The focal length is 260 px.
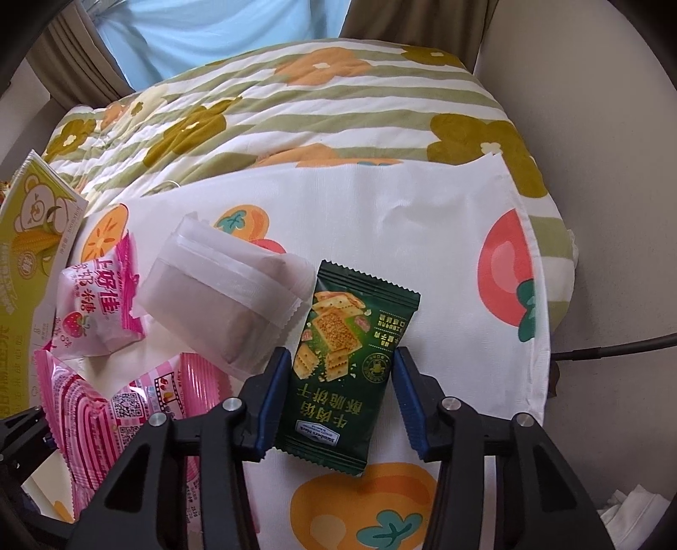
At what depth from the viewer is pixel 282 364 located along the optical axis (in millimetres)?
99

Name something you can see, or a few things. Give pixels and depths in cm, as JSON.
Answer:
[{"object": "fruit-print cloth", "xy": [423, 236], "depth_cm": 16.3}, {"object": "quilted bedspread", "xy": [321, 105], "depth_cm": 48.9}]

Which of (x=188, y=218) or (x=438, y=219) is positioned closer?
(x=188, y=218)

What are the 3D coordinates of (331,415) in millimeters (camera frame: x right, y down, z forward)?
(-3, 54, 102)

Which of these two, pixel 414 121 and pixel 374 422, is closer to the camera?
pixel 374 422

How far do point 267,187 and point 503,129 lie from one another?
0.597 m

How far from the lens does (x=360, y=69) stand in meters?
0.555

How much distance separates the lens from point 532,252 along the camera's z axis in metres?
0.122

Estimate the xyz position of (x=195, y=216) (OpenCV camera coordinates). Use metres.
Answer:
(-0.116, -0.058, 0.182)

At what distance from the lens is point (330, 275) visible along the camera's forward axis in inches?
4.74

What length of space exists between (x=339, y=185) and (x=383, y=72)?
26.28 inches

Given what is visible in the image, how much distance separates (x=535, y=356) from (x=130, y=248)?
0.935ft

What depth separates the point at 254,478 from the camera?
0.391ft

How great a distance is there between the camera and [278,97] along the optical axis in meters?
0.512

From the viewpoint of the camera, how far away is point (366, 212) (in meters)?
0.171

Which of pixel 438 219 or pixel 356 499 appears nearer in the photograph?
pixel 356 499

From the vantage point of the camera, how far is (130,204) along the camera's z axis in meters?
0.189

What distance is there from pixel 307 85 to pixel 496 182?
625 mm
